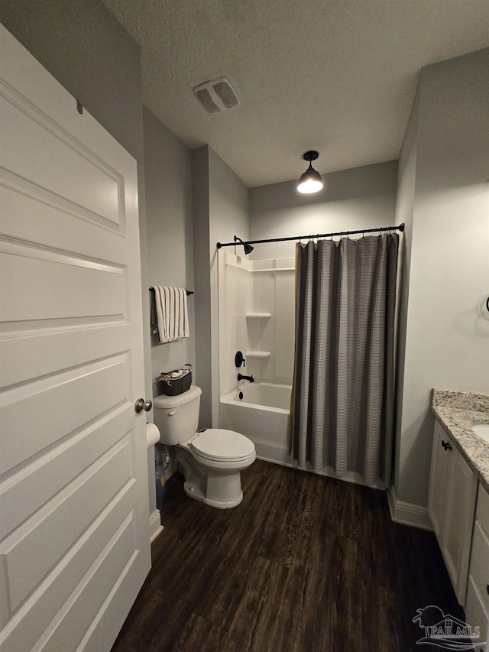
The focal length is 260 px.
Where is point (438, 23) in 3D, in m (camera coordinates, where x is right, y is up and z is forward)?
(0.91, 1.41, 1.20)

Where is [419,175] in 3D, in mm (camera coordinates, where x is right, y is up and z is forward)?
(992, 855, 1461)

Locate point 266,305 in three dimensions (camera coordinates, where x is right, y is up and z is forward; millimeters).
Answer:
(248, 235, 2934)

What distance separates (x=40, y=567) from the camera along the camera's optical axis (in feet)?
2.31

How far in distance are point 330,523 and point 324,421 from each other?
2.20 ft

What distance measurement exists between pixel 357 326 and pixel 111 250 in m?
1.73

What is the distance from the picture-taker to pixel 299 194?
2760 millimetres

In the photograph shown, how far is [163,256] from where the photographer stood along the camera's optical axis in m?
1.91

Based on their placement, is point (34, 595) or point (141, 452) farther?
point (141, 452)

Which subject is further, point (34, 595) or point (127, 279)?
point (127, 279)

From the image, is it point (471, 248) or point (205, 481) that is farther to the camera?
point (205, 481)

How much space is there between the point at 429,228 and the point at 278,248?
1.61 m

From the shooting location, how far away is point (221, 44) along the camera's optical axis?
51.8 inches

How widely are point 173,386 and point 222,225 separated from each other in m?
1.53

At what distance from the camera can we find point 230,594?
1230 mm

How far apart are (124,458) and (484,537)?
137 centimetres

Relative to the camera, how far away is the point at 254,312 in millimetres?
2992

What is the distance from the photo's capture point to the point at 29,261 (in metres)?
0.67

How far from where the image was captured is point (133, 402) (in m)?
1.15

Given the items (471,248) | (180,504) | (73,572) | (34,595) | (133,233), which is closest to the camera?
(34,595)

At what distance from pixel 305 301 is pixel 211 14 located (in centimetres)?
167

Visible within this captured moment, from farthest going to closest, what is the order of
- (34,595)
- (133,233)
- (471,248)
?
(471,248) → (133,233) → (34,595)

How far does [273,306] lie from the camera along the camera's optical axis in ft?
9.49
